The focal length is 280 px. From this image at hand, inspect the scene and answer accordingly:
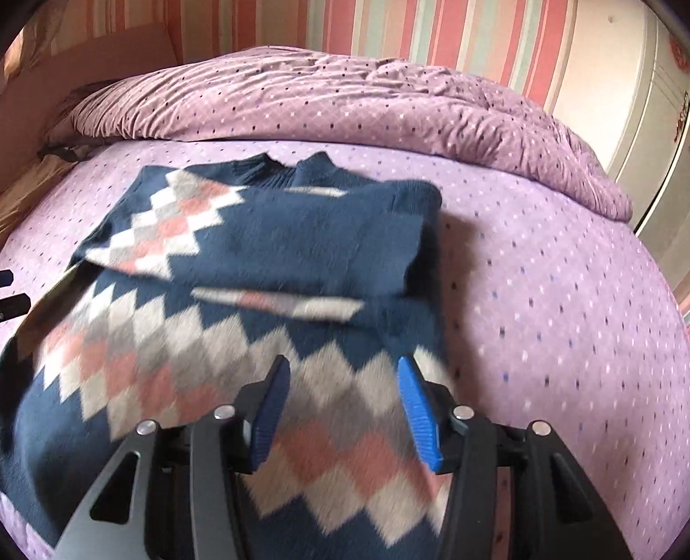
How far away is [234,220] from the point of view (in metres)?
0.27

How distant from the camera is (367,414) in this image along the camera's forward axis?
18.1 centimetres

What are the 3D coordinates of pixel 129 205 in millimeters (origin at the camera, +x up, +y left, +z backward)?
(106, 296, -285)

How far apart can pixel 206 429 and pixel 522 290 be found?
33.7 cm

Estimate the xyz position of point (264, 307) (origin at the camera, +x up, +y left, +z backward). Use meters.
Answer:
(-0.023, 0.067, -0.225)

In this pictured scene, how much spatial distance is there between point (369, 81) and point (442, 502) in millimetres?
689

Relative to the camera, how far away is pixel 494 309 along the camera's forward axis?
26.3 cm

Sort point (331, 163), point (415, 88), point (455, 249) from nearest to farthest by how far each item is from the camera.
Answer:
point (455, 249), point (331, 163), point (415, 88)

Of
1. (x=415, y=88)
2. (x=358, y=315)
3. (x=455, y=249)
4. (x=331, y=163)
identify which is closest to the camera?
(x=358, y=315)

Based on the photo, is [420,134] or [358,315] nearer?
[358,315]

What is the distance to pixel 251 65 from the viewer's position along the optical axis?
484mm

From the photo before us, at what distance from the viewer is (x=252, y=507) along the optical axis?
0.410 ft

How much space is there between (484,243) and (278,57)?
0.66 m

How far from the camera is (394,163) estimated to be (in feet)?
1.49

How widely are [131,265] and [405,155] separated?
0.48 meters

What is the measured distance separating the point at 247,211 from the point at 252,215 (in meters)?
0.01

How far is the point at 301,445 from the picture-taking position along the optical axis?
16.2 cm

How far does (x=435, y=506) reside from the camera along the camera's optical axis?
13.4 centimetres

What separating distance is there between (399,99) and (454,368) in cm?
51.0

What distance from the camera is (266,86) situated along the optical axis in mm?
464

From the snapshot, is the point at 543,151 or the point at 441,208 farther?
the point at 543,151

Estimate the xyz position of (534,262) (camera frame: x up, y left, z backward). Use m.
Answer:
(0.026, -0.260, -0.315)
